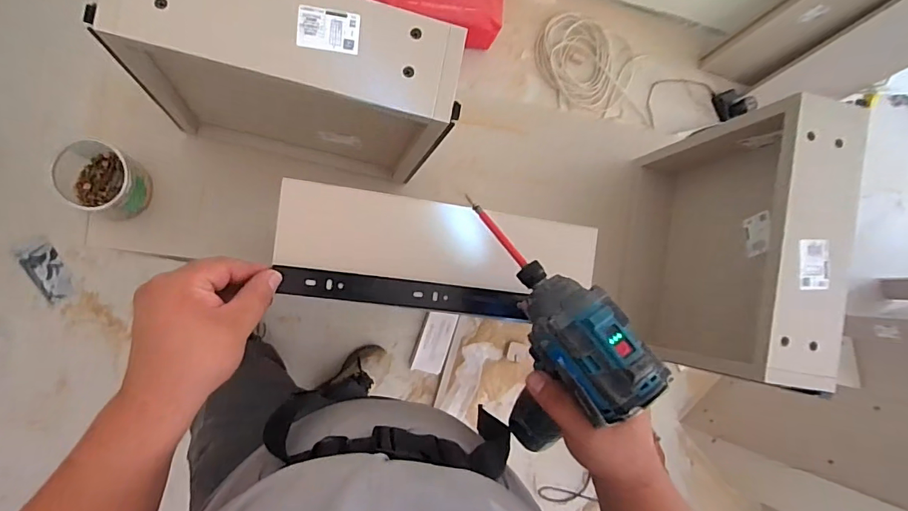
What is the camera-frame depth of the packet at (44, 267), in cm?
122.6
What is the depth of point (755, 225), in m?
0.626
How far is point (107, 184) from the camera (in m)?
0.611
